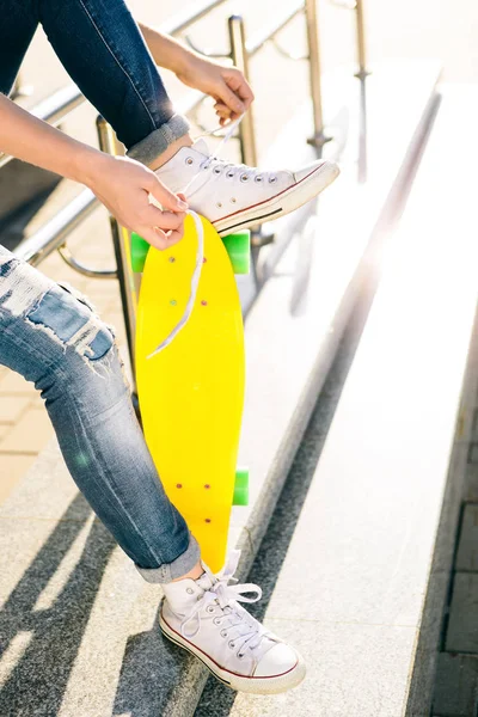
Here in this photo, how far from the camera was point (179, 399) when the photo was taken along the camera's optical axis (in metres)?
1.81

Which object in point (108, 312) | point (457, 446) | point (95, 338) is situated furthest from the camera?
point (108, 312)

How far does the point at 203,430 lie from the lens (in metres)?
1.81

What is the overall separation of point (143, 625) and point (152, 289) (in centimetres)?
62

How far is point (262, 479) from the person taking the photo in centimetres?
220

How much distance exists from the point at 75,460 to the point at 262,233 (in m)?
1.96

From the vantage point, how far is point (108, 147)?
2049mm

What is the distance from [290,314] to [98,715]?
61.4 inches

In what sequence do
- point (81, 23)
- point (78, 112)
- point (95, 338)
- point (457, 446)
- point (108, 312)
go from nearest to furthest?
point (95, 338), point (81, 23), point (457, 446), point (108, 312), point (78, 112)

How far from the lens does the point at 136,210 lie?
4.62 feet

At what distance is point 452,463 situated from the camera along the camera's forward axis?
2508 mm

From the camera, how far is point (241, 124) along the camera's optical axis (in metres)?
3.25

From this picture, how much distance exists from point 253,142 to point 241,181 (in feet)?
5.05

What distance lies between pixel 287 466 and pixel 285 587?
44 cm

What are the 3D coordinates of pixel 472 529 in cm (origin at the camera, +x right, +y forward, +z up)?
(68, 280, -50)

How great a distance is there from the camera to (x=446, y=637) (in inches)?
97.0

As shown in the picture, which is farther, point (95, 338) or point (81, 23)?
point (81, 23)

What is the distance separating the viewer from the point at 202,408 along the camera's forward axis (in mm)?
1814

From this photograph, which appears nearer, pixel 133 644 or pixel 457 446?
pixel 133 644

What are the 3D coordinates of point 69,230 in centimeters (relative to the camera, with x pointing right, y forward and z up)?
(-36, 203, 27)

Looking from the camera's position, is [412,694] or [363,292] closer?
[412,694]

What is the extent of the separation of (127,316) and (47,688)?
1.00 meters

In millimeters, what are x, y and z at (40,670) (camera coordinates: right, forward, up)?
(-346, 1685, -544)
